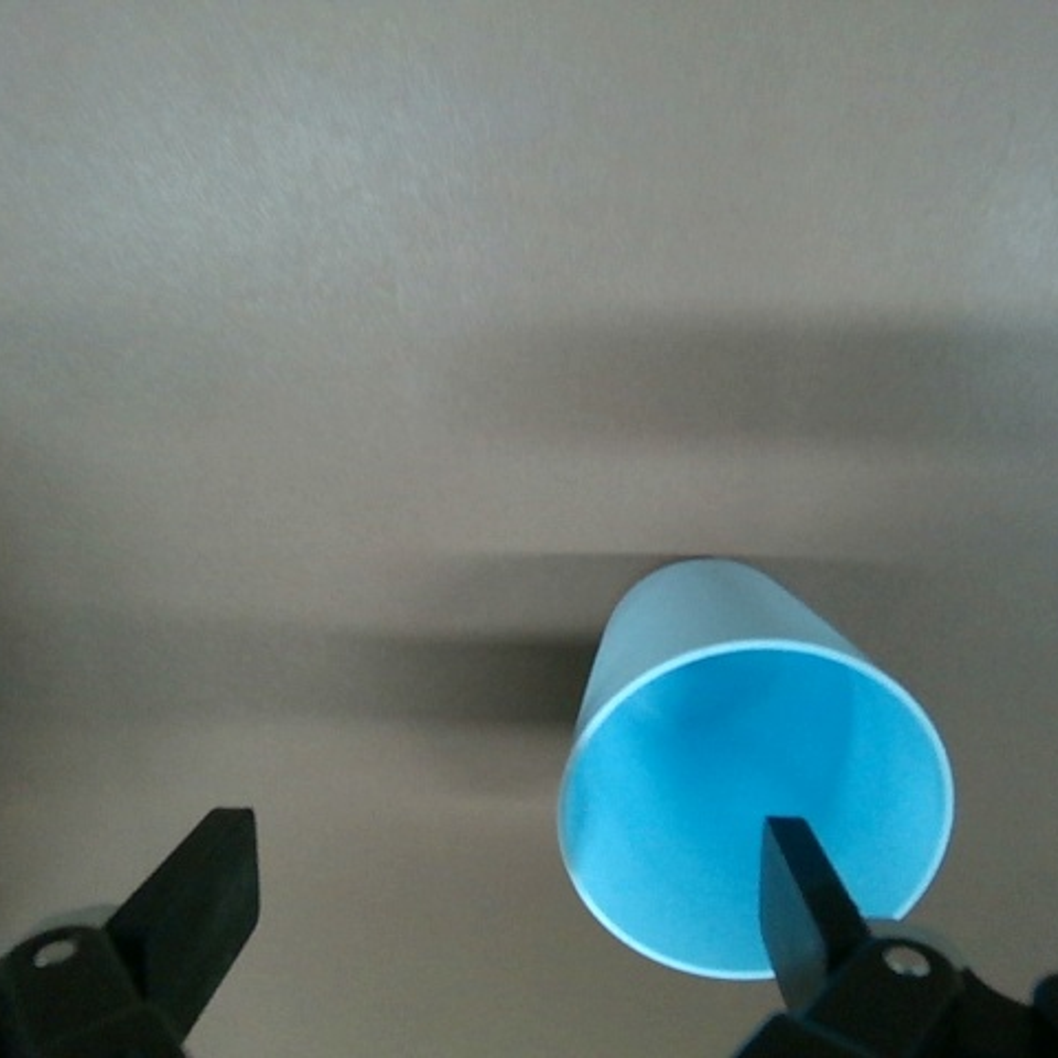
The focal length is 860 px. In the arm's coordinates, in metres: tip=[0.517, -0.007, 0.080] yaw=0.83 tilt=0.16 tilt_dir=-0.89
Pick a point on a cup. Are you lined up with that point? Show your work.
Cup: at (730, 715)
Going straight down, the gripper lands at: (536, 676)
Error right in the picture ≈ 0.056 m
Error up in the picture ≈ -0.011 m
Picture right, in the arm's axes = (cos(yaw), sin(yaw)) = (cos(0.83), sin(0.83)) = (0.675, 0.738)
Picture up, in the arm's axes = (-sin(yaw), cos(yaw)) = (-0.738, 0.675)
Move = error right × picture right + error up × picture up = 0.056 × (0.675, 0.738) + (-0.011) × (-0.738, 0.675) = (0.046, 0.034) m
New position = tip + move = (0.517, -0.007) + (0.046, 0.034) = (0.563, 0.027) m
Distance to move = √(0.046² + 0.034²) = 0.057 m
Lined up (within 0.02 m)? 0.057 ≥ 0.02, so no
